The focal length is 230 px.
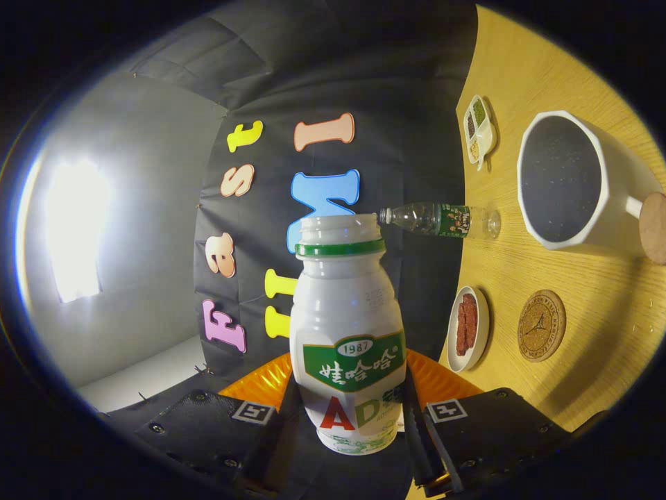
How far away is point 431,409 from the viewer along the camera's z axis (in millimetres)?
55

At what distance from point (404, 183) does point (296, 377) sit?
29.40 inches

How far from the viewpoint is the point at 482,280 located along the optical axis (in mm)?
374

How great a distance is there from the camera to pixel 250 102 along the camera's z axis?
0.832 m

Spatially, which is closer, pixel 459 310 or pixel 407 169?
pixel 459 310

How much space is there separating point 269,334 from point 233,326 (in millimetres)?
223

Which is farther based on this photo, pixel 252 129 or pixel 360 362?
pixel 252 129

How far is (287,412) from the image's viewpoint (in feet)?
0.226

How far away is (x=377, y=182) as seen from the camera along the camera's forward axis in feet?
2.441

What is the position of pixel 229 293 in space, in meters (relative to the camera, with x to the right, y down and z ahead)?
(-0.494, 0.229, 0.988)

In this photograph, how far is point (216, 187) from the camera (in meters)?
1.009

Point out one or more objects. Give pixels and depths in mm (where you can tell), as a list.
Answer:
- round cork coaster (541, 326): 130 mm
- green label (443, 220): 321 mm
- counter (599, 278)

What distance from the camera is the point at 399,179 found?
71.6 centimetres

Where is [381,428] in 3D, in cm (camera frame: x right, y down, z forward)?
(2.3, 11.1, 8.4)

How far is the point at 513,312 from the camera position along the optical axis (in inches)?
8.21

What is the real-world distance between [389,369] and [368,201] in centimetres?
72.6

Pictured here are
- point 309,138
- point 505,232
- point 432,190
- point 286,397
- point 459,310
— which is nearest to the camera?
point 286,397

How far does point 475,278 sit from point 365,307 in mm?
454
